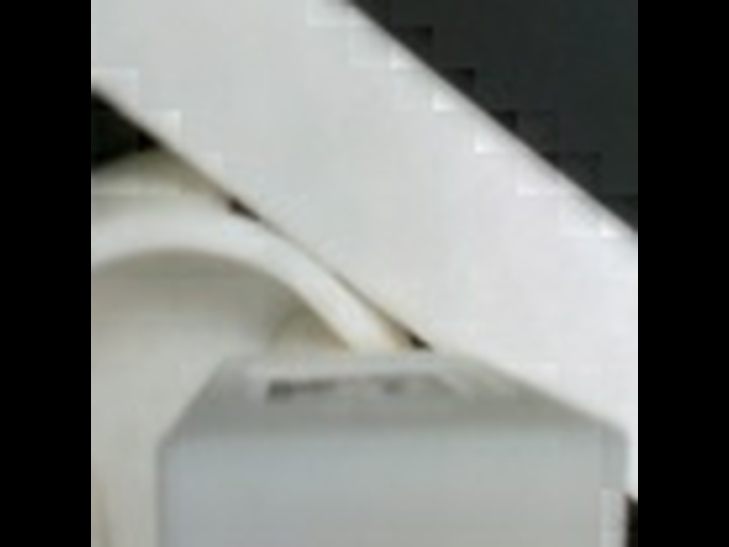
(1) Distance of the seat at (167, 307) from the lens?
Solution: 13.4 cm.
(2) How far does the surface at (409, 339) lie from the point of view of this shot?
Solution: 12.8 cm.
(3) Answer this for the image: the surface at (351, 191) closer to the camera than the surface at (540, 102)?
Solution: Yes.
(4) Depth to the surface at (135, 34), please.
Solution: 11.5 cm.
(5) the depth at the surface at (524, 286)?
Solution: 12.7 cm.
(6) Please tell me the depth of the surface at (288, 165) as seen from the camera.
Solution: 12.0 cm.
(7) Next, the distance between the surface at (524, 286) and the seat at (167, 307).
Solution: 5.7 cm.
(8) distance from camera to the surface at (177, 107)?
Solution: 11.8 cm.
